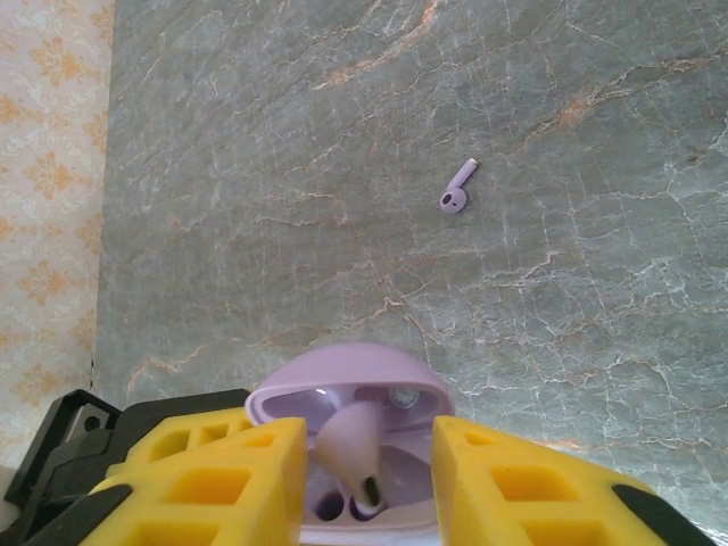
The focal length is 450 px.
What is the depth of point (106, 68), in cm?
60.4
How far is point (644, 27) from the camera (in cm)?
20.3
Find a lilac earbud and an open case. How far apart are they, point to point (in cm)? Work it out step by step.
Lilac earbud: pixel (350, 446), depth ≈ 9.6 cm
Open case: pixel (341, 375), depth ≈ 9.6 cm
Difference in the image plane ≈ 1.6 cm
Depth difference = 9.6 − 9.6 = 0.0 cm
Straight-line distance = √(difference in the image plane² + depth difference²) = √(1.6² + 0.0²) = 1.6 cm
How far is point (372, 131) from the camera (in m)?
0.298
